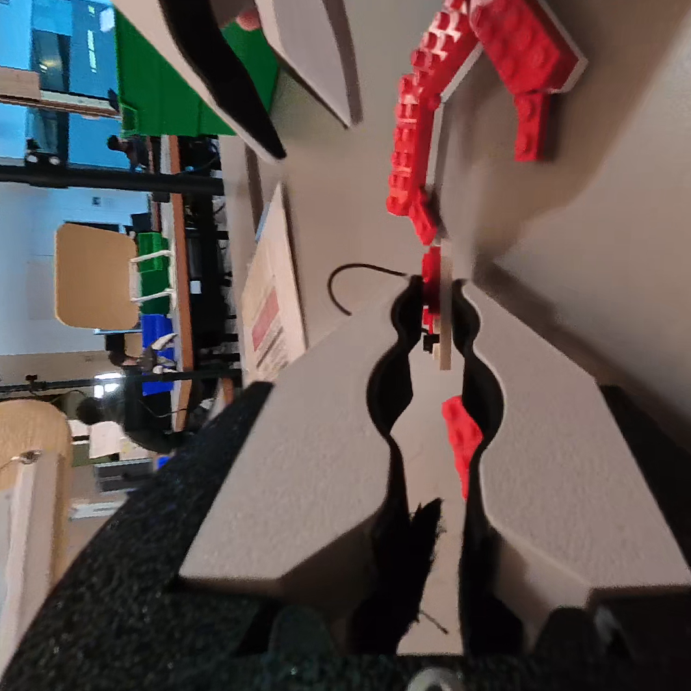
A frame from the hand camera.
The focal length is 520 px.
**Question:** Work out how far pixel x=33, y=100 is from the camera's viewpoint. I need it in millimeters. Tell me briefly.
**Answer:** Close to 5125 millimetres.

**Question:** I'd like to know the distance between pixel x=33, y=100 and pixel x=487, y=285. I need it in millimeters. Tell me briefly.
**Answer:** 6059 millimetres or so.

**Question:** Estimate the distance between the camera and pixel x=208, y=129. I need it in millimeters. Tell me briefly.
**Answer:** Depth: 423 millimetres.

**Question:** How do pixel x=487, y=285 and pixel x=569, y=531 compare, which is closer to the camera? Answer in a sentence.
**Answer:** It's pixel x=569, y=531.

**Question:** Give me the range from the camera to pixel x=295, y=518. I need it in millimeters. Tell me briefly.
**Answer:** 74 millimetres or so.

